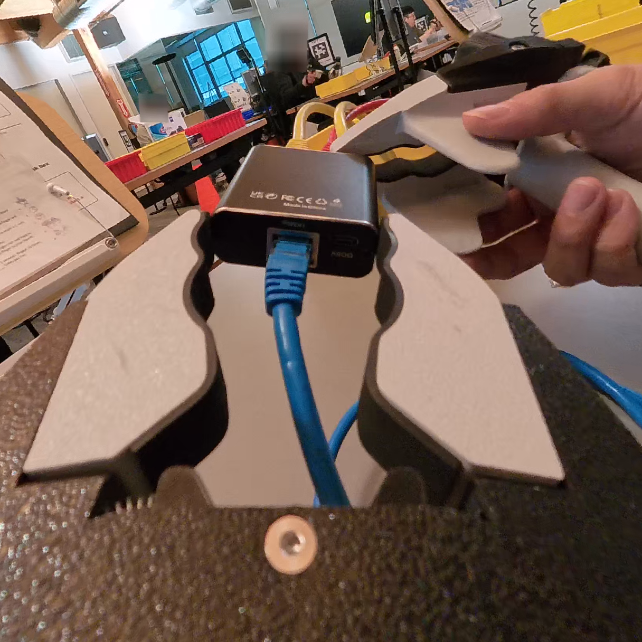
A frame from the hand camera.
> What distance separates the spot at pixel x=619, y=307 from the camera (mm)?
265 millimetres
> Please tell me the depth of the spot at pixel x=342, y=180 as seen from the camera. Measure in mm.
138 millimetres
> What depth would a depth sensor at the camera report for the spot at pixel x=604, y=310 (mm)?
268 millimetres
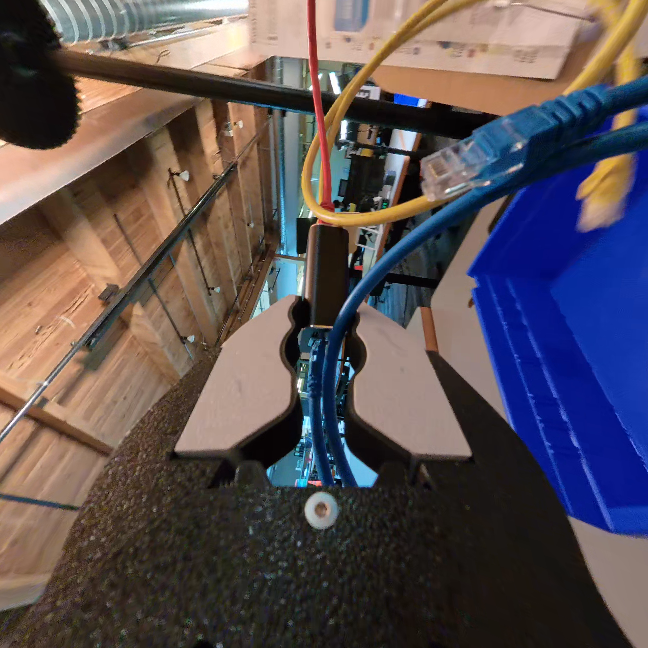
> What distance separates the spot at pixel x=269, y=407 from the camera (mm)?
72 millimetres
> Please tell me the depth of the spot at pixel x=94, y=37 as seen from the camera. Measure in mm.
1676 millimetres
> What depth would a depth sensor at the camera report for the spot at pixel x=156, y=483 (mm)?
56 millimetres
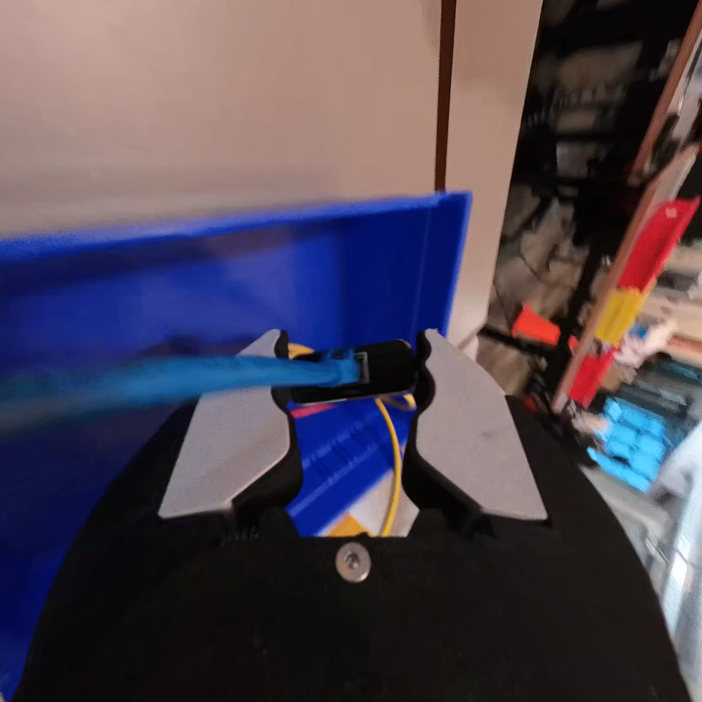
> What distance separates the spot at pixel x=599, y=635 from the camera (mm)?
44 millimetres
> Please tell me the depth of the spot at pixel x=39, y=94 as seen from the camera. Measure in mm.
122 millimetres
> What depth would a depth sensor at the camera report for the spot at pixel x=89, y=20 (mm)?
123 millimetres
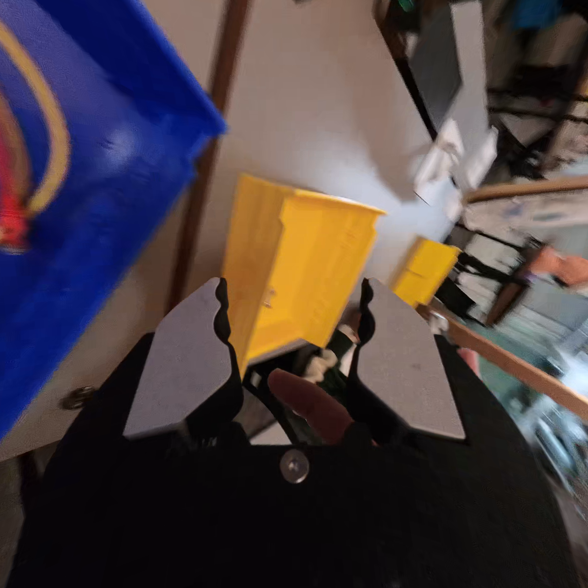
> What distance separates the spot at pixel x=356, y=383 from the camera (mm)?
72 millimetres
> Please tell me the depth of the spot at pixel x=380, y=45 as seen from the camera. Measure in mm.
329 millimetres
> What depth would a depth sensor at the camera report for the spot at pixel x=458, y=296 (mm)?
2394 millimetres
